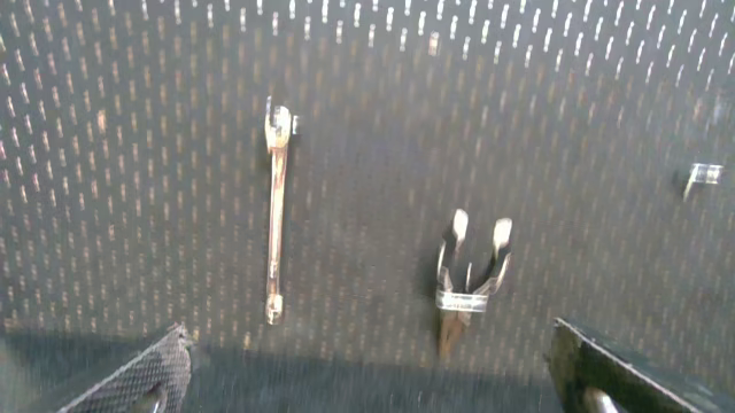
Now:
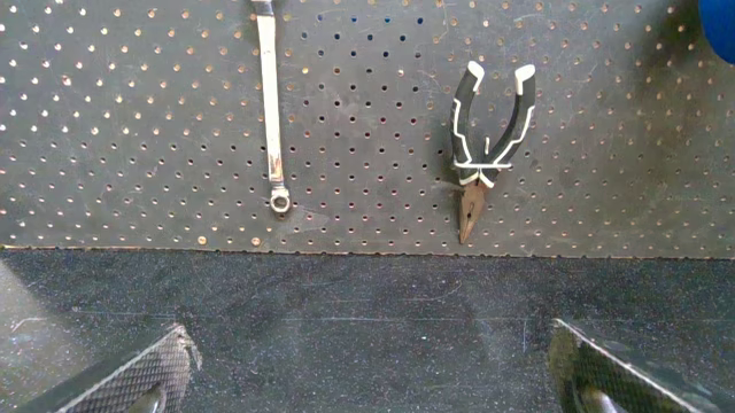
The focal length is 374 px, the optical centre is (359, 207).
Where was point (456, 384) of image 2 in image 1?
out of view
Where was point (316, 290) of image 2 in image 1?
[298, 400]
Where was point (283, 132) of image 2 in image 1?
[283, 248]
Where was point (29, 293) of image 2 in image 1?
[21, 382]
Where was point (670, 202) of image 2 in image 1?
[633, 337]
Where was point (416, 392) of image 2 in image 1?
out of view
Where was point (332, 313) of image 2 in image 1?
out of view
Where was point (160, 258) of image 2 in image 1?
hidden
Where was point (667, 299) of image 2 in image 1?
out of view
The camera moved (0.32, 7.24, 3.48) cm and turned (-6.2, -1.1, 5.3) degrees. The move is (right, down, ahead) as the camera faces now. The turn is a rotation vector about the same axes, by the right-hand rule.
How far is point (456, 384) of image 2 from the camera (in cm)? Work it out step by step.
In image 1: out of view, so can't triangulate
Estimated depth: about 25.6 cm
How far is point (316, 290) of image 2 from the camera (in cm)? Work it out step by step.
In image 1: (298, 400)
Lens distortion: small
Without the rotation = (298, 400) rotated by (6.2, 1.1, -5.3) degrees = (323, 355)
Parallax in y = 355 - 290 = 65 px
Pixels from centre = 355 - 207 = 148 px
Depth = (focal length * move down - pixels from centre * move ahead) / parallax = (374 * 7.24 - 148 * 3.48) / 65 = (2707.76 - 515.04) / 65 = 2192.72 / 65 = 33.7 cm
